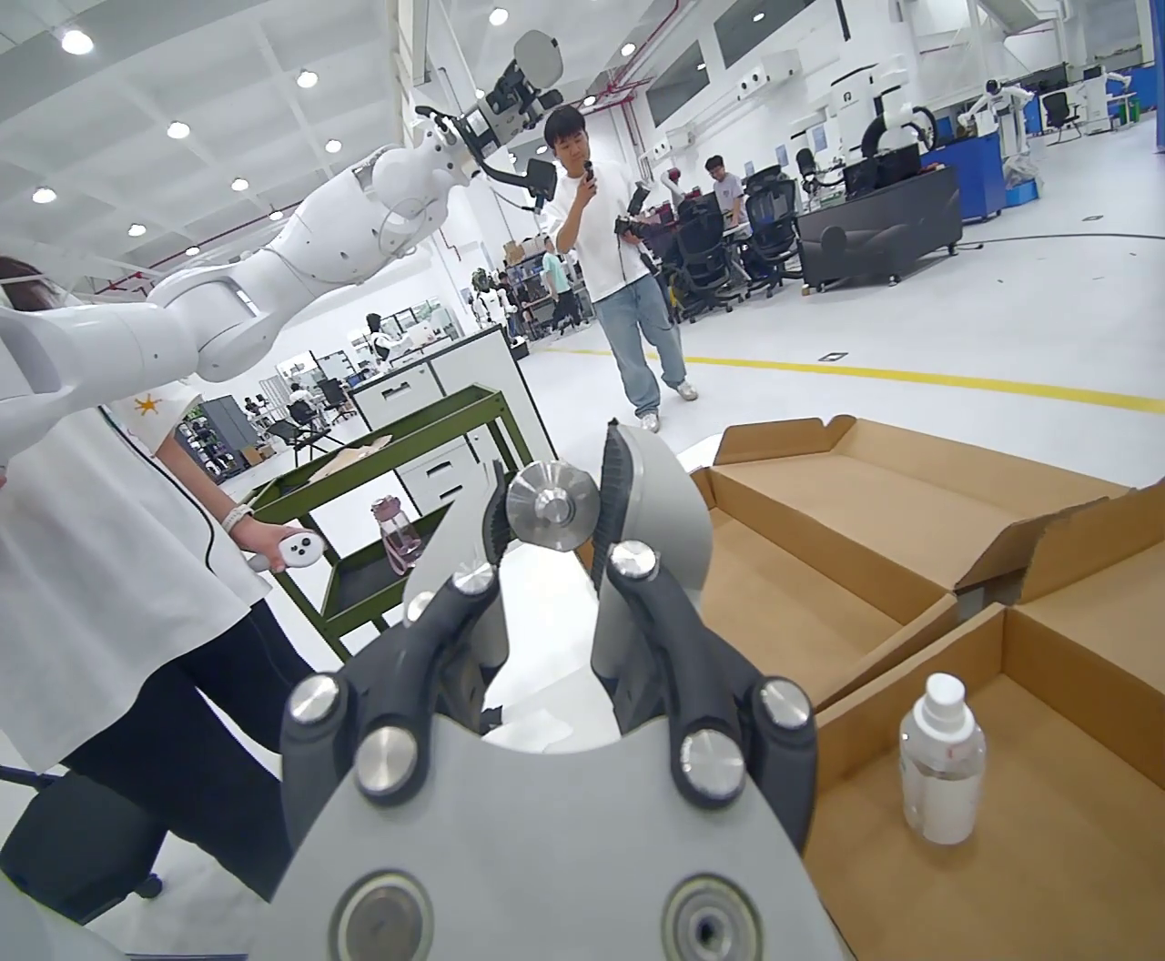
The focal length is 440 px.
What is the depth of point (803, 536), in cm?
43.4
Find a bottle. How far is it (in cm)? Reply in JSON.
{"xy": [942, 773], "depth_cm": 19.7}
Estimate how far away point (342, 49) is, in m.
4.023
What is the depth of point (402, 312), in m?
5.980
